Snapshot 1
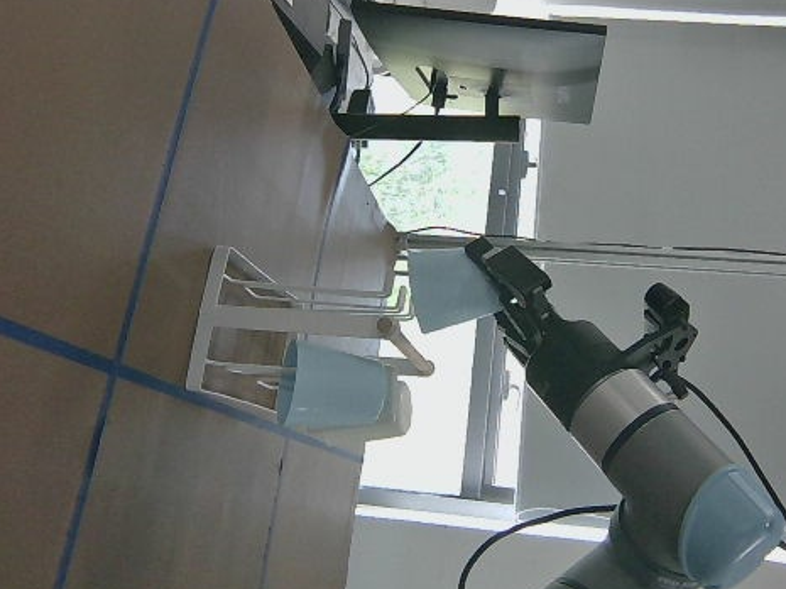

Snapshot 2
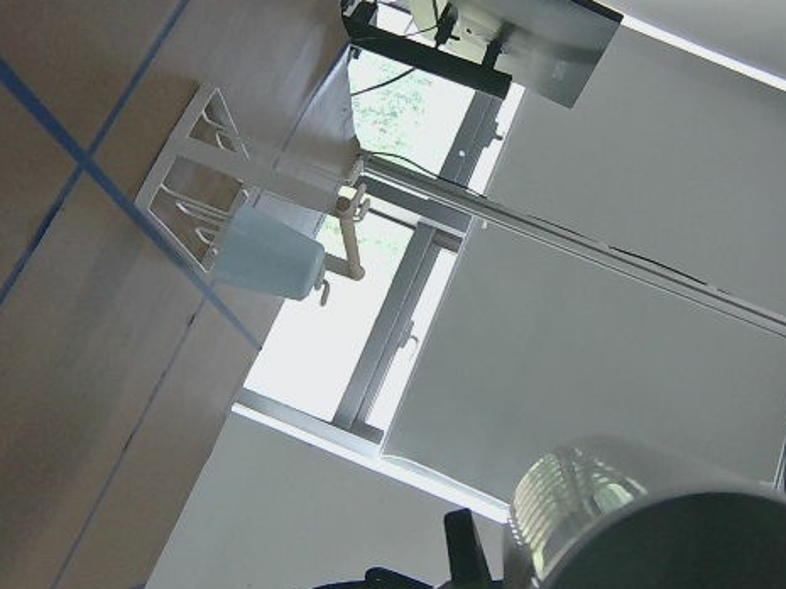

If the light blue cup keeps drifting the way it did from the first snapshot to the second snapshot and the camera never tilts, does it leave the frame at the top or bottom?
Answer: top
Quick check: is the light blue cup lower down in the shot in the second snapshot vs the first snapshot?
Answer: no
